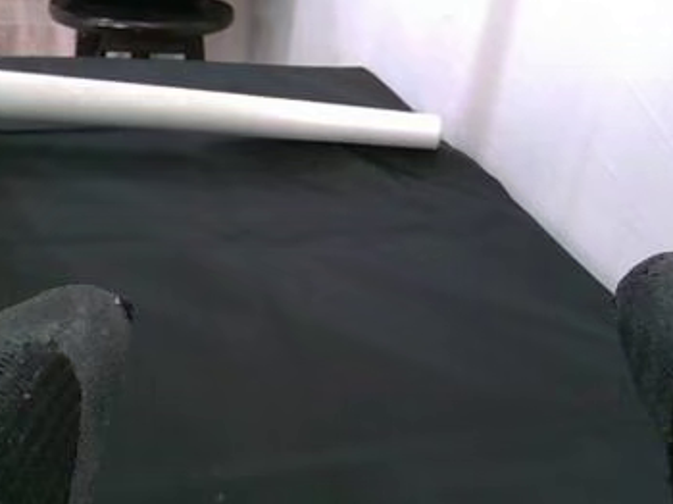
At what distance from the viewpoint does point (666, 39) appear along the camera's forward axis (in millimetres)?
434

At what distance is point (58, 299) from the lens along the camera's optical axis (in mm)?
87

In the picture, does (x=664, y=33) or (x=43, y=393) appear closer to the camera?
(x=43, y=393)

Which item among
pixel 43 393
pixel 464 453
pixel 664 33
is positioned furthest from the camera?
pixel 664 33

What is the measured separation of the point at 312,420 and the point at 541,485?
89 mm

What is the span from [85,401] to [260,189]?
16.83 inches

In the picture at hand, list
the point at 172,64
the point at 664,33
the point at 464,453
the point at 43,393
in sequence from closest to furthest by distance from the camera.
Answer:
the point at 43,393 < the point at 464,453 < the point at 664,33 < the point at 172,64

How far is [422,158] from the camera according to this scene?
1.933 ft

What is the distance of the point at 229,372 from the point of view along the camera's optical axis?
33.3 cm

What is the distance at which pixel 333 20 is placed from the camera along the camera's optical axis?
2.886 feet

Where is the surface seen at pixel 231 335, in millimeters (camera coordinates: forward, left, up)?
(356, 48, -38)

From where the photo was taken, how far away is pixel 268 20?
1.12 m

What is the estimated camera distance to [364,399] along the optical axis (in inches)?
12.88

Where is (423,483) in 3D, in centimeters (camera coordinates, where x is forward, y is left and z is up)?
(28.8, -3.1, -8.4)

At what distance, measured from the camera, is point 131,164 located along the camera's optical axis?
1.680ft

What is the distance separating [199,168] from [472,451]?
0.29 m

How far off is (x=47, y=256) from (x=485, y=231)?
25.7 centimetres

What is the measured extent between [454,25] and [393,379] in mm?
411

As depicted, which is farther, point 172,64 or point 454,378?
point 172,64

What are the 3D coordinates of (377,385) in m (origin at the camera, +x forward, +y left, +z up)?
(0.336, -0.017, -0.057)

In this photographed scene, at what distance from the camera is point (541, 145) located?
54.9cm

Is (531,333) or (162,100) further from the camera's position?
(162,100)

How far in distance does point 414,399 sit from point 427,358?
3.0 cm
